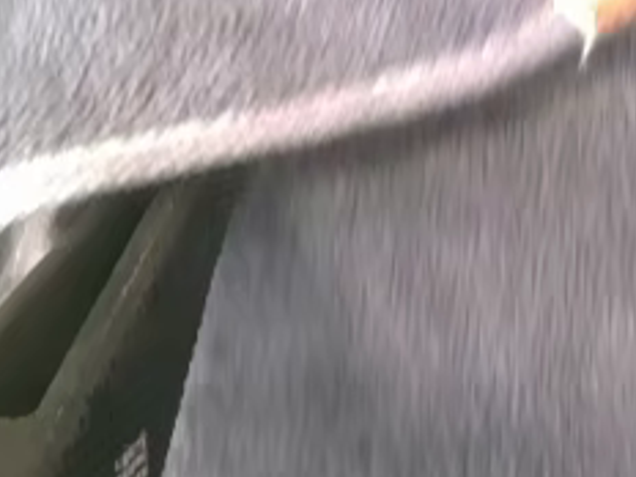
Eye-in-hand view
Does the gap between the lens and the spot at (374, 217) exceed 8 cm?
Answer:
Yep
